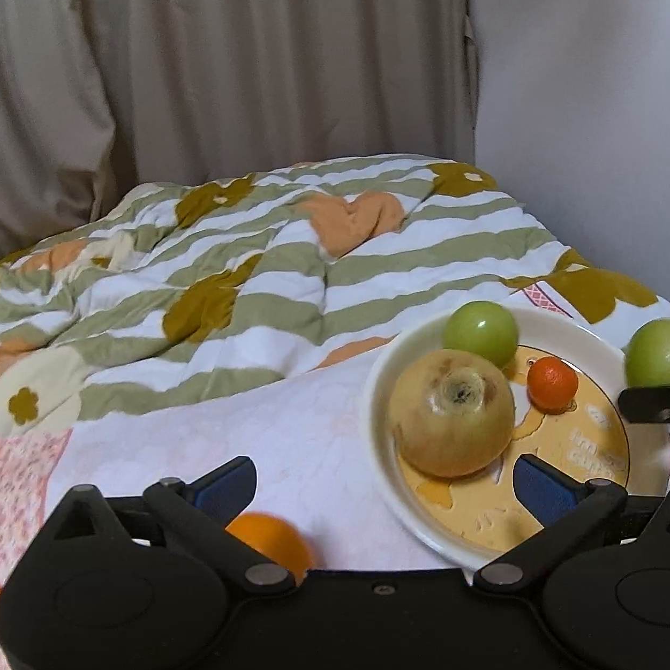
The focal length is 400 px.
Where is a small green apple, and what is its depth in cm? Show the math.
Position in the image: (480, 330)
Opposite edges: (449, 318), (518, 343)
Span in pixels = √((518 - 449)² + (343 - 318)²) = 73 px
Real span ≈ 5.0 cm
Distance from the camera = focal length × real span / span in pixels = 400 × 5.0 / 73 = 27.4 cm
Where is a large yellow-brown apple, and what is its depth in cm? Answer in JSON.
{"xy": [451, 413], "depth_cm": 19.9}
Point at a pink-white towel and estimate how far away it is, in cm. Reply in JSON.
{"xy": [277, 435], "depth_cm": 25.9}
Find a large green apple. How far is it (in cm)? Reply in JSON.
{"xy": [665, 354], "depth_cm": 16.8}
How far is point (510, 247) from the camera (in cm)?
71.8
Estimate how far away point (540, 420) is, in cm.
25.7
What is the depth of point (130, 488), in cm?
22.8
